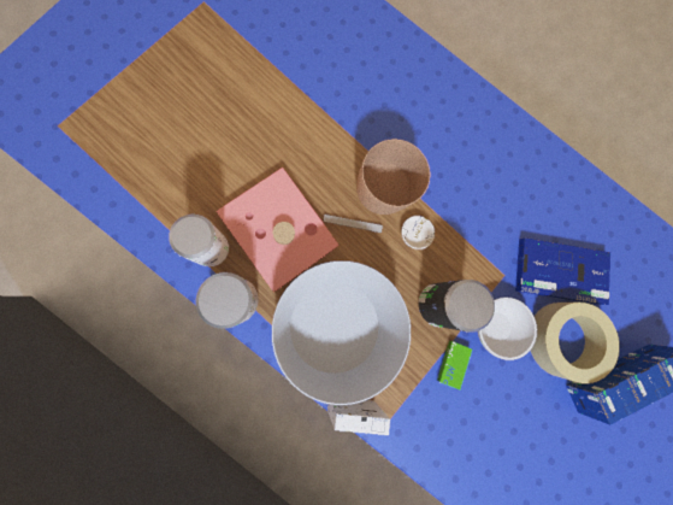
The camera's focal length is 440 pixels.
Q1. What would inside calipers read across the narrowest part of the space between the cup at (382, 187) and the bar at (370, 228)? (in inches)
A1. ~0.7 inches

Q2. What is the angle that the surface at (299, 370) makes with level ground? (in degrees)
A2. ~75 deg

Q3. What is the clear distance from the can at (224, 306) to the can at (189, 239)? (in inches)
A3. ~1.0 inches

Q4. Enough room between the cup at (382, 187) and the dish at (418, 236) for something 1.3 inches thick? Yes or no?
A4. no

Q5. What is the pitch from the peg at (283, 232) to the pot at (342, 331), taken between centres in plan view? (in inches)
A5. ~6.1 inches

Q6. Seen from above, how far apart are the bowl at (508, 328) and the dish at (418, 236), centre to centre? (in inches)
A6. ~7.5 inches

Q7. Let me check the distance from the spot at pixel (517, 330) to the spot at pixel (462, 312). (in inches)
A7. ~7.0 inches

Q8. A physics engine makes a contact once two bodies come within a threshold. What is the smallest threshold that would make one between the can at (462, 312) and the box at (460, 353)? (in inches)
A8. ~0.9 inches

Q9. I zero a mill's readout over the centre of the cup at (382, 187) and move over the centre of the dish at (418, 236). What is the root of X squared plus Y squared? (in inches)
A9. ~3.5 inches

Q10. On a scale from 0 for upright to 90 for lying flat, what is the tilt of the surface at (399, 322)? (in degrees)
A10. ~12 deg

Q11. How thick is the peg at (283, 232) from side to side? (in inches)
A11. ~1.2 inches

